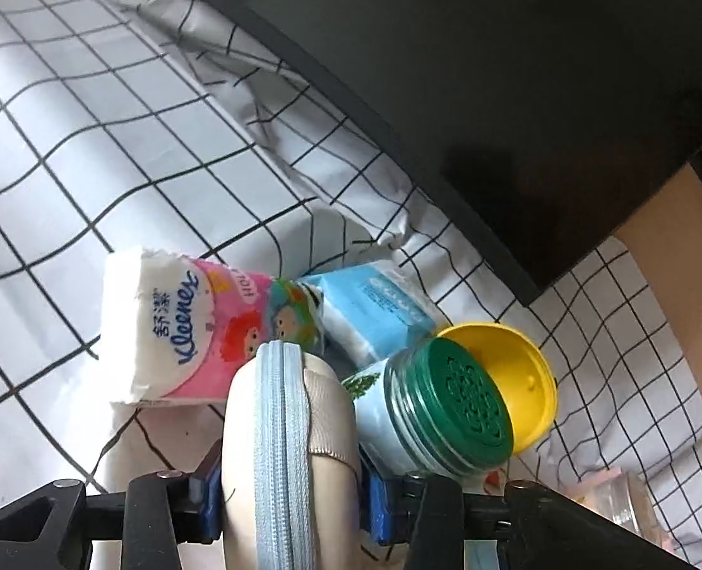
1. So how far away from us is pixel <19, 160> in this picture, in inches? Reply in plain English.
Around 7.7 in.
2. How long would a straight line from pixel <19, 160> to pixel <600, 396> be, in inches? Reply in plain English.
~20.3 in
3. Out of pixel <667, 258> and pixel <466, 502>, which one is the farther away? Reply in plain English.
Pixel <667, 258> is further.
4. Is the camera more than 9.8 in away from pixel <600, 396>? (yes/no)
Yes.
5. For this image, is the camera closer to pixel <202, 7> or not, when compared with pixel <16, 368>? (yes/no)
No.
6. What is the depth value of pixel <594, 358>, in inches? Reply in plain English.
16.9 in from the camera.
